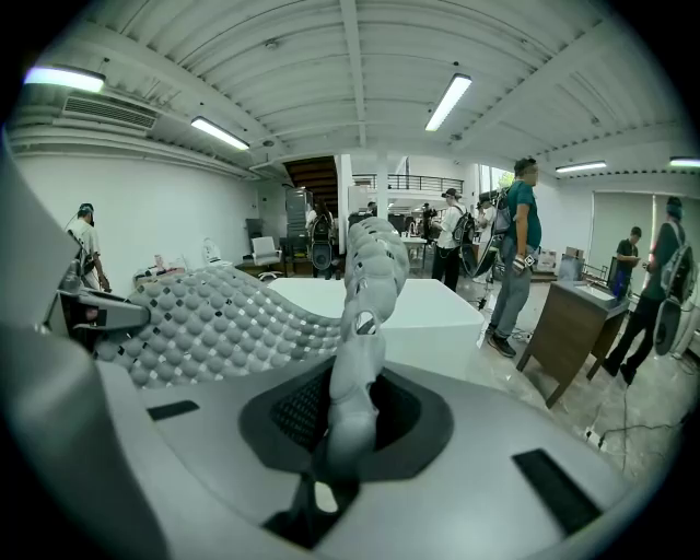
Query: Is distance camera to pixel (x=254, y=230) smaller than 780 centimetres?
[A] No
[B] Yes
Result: B
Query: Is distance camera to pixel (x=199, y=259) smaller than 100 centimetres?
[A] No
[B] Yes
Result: A
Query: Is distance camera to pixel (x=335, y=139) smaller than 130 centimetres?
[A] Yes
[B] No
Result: B
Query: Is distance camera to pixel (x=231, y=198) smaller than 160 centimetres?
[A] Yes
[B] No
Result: B
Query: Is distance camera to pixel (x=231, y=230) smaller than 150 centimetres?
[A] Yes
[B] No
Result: B
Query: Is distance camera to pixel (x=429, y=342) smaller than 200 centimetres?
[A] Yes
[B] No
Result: A
